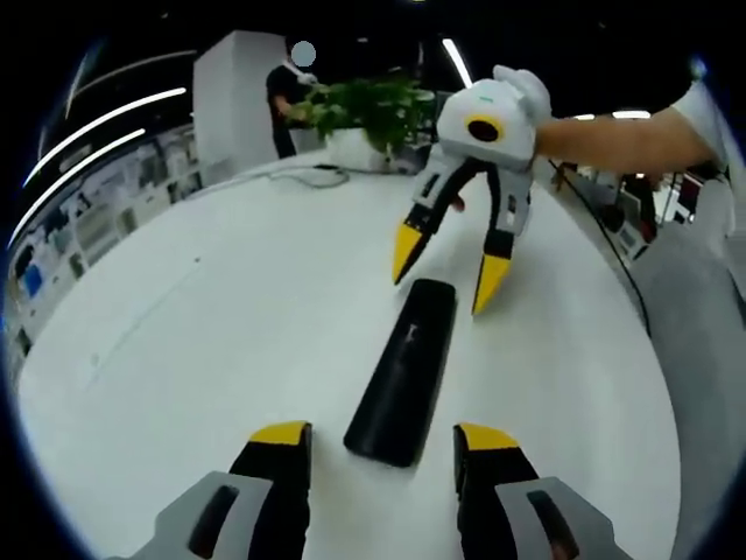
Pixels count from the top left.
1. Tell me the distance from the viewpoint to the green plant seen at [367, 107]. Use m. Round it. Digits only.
0.45
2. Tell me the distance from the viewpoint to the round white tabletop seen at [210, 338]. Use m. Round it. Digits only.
0.17
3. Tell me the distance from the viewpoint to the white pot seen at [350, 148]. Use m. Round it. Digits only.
0.58
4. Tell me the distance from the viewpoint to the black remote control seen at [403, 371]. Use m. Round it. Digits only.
0.15
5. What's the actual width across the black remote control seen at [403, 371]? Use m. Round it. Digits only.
0.04
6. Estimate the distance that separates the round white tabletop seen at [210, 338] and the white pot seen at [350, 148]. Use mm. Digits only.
614
